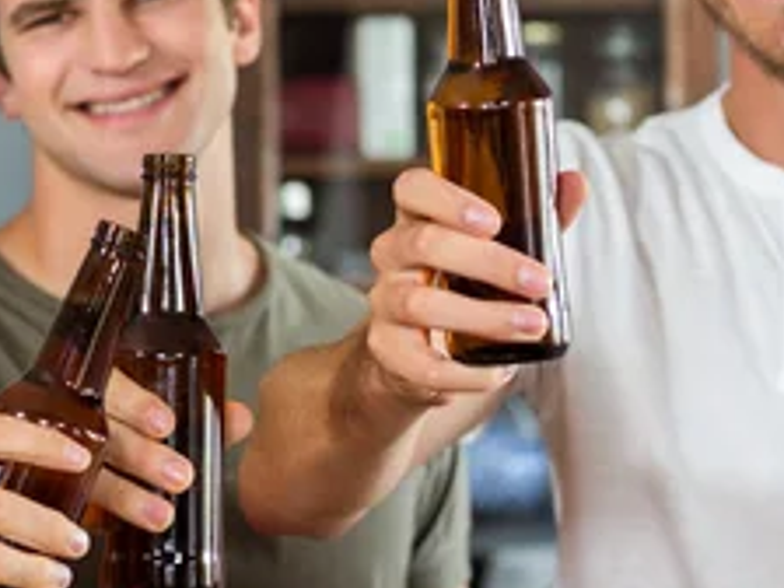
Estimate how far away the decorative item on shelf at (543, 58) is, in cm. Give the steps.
Opposite edges: (554, 21), (557, 99)
Actual size ~ 10.7 cm
Apparent size = sqrt((557 - 554)**2 + (99 - 21)**2) = 78 px
Focal length ~ 2470 px
Distance = focal length * actual size / apparent size = 2470 * 10.7 / 78 = 338.8 cm
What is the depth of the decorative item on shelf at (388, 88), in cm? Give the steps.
Opposite edges: (382, 14), (385, 162)
Actual size ~ 20.0 cm
Apparent size = sqrt((385 - 382)**2 + (162 - 14)**2) = 148 px
Distance = focal length * actual size / apparent size = 2470 * 20.0 / 148 = 333.8 cm
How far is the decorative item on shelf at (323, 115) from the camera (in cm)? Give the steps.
Opposite edges: (317, 74), (317, 155)
Actual size ~ 10.9 cm
Apparent size = 155 - 74 = 81 px
Distance = focal length * actual size / apparent size = 2470 * 10.9 / 81 = 332.4 cm
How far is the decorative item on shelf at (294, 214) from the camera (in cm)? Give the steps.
Opposite edges: (296, 178), (296, 256)
Actual size ~ 10.4 cm
Apparent size = 256 - 178 = 78 px
Distance = focal length * actual size / apparent size = 2470 * 10.4 / 78 = 329.3 cm
